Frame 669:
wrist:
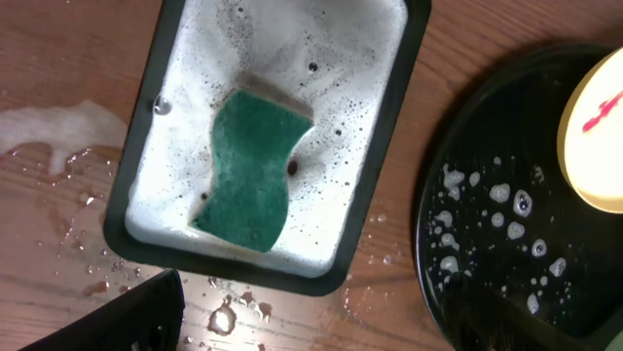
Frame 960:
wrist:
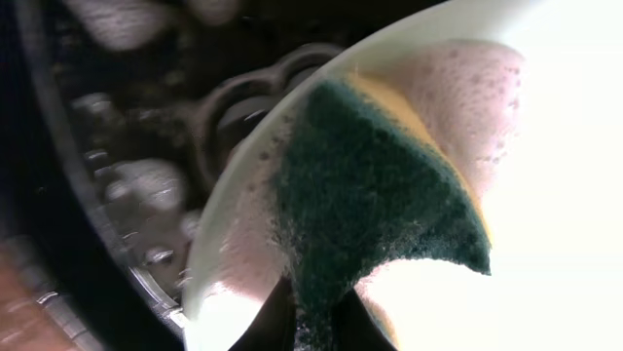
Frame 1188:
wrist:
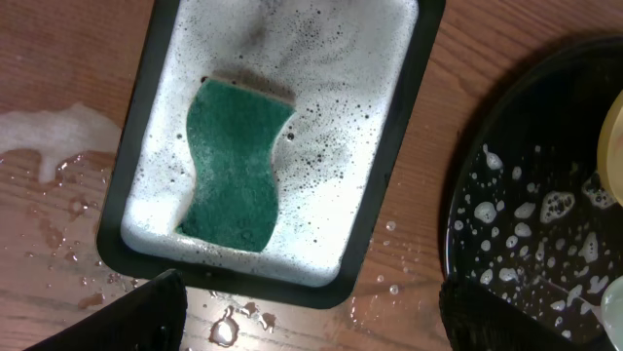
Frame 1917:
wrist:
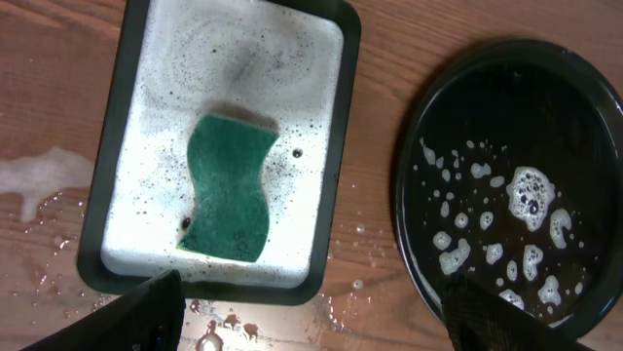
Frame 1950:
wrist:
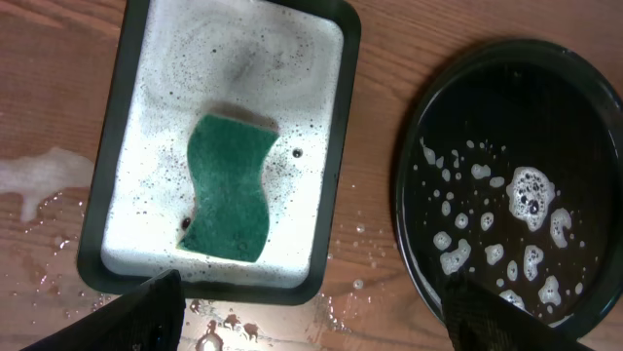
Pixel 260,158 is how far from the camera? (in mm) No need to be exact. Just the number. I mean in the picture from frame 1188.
226
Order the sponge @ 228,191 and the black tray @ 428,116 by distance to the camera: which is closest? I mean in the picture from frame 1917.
sponge
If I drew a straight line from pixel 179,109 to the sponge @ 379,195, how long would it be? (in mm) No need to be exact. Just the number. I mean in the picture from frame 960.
55
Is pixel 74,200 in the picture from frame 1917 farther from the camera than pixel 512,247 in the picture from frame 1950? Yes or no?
no
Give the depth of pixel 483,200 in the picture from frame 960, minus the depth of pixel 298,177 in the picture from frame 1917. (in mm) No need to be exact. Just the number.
-207
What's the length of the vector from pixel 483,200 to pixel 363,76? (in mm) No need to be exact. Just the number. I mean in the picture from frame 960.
49
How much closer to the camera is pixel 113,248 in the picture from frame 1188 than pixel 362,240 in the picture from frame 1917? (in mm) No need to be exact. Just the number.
107
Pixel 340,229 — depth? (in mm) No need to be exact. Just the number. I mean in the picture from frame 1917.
317
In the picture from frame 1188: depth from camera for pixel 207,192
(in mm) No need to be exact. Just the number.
223
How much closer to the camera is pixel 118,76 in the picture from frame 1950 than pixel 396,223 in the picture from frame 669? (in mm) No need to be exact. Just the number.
63
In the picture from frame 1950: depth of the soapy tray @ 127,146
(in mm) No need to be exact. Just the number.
257
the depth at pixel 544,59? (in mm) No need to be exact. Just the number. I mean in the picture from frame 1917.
369
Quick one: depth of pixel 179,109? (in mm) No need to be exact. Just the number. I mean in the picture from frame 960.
81
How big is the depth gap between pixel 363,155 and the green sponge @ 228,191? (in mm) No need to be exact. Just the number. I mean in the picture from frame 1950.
66
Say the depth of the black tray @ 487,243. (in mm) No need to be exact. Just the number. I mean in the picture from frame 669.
330
